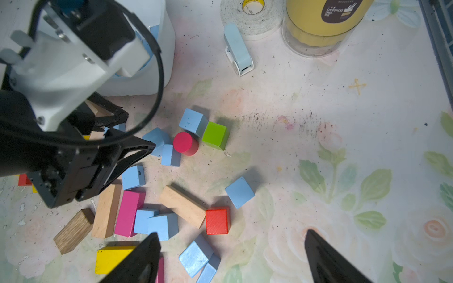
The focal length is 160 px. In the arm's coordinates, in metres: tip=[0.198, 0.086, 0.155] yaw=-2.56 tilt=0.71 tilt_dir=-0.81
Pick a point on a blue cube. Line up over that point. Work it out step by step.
Blue cube: at (239, 192)
Going straight down, the gripper lands at: (244, 207)
Offset right in the image ≈ -0.004 m
Offset up in the image ≈ 0.022 m
Image right, in the arm's axes = (cos(yaw), sin(yaw)) = (cos(-2.56), sin(-2.56)) = (-0.836, -0.549)
Image up, in the arm's axes = (-sin(yaw), cos(yaw)) = (0.549, -0.836)
Move = offset right * image right + offset up * image up = -0.004 * (-0.836, -0.549) + 0.022 * (0.549, -0.836) = (0.015, -0.016) m
New position = tip + move = (0.198, 0.086) + (0.015, -0.016) = (0.213, 0.070) m
Length of the move = sqrt(0.015^2 + (-0.016)^2) = 0.022 m
Lined up before moving (within 0.02 m)? 0.022 >= 0.02, so no
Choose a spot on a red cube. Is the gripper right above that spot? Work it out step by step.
Red cube: at (217, 214)
Going straight down, the gripper lands at: (244, 207)
Offset right in the image ≈ -0.033 m
Offset up in the image ≈ -0.006 m
Image right, in the arm's axes = (cos(yaw), sin(yaw)) = (cos(-2.56), sin(-2.56)) = (-0.836, -0.549)
Image up, in the arm's axes = (-sin(yaw), cos(yaw)) = (0.549, -0.836)
Move = offset right * image right + offset up * image up = -0.033 * (-0.836, -0.549) + (-0.006) * (0.549, -0.836) = (0.024, 0.023) m
New position = tip + move = (0.198, 0.086) + (0.024, 0.023) = (0.222, 0.109) m
Length of the move = sqrt(0.024^2 + 0.023^2) = 0.033 m
Lined up (within 0.02 m)? 0.033 >= 0.02, so no
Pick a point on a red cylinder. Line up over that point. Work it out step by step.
Red cylinder: at (184, 143)
Going straight down, the gripper lands at: (244, 207)
Offset right in the image ≈ -0.084 m
Offset up in the image ≈ 0.087 m
Image right, in the arm's axes = (cos(yaw), sin(yaw)) = (cos(-2.56), sin(-2.56)) = (-0.836, -0.549)
Image up, in the arm's axes = (-sin(yaw), cos(yaw)) = (0.549, -0.836)
Move = offset right * image right + offset up * image up = -0.084 * (-0.836, -0.549) + 0.087 * (0.549, -0.836) = (0.118, -0.027) m
New position = tip + move = (0.198, 0.086) + (0.118, -0.027) = (0.316, 0.059) m
Length of the move = sqrt(0.118^2 + (-0.027)^2) = 0.121 m
Lined up before moving (within 0.02 m)? 0.121 >= 0.02, so no
